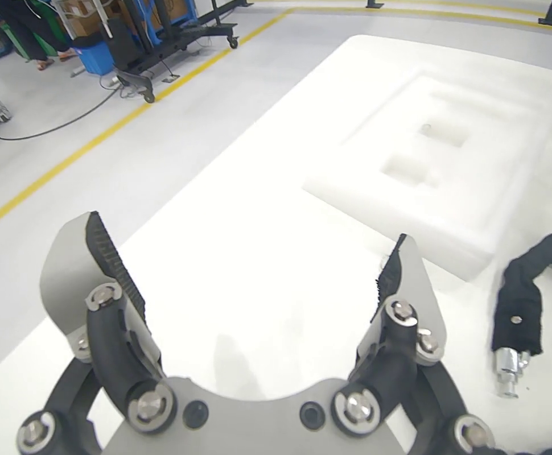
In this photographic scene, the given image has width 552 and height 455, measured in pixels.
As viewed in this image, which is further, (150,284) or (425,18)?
(425,18)

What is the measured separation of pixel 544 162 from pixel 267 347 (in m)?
0.41

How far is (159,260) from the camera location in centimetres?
29.1

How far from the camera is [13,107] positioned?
2.23m

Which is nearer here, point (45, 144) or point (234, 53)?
point (45, 144)

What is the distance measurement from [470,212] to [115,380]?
0.999ft

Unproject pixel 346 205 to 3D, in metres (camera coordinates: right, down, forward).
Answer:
(0.077, -0.024, 0.302)

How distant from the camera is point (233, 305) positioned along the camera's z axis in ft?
0.84

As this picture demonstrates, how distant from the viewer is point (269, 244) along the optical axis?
0.29 meters

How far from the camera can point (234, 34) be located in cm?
252.4

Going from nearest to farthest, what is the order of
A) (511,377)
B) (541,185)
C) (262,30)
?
1. (511,377)
2. (541,185)
3. (262,30)

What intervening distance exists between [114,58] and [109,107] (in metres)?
0.35

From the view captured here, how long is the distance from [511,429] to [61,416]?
0.899 ft

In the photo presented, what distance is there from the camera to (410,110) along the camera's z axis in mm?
372

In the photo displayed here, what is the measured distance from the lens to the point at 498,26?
2.04 metres

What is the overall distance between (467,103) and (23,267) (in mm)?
1582

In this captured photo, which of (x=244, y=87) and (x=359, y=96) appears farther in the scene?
(x=244, y=87)

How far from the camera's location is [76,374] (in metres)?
0.07

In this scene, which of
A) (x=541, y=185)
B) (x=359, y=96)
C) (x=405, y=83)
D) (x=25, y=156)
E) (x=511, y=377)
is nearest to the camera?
(x=511, y=377)

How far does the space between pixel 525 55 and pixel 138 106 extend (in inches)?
103.14

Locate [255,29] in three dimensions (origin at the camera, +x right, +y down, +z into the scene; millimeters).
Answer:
(-191, -1920, 2547)

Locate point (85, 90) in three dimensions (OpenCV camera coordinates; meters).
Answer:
(-1.661, -1.204, 2.192)

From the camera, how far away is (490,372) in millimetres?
212
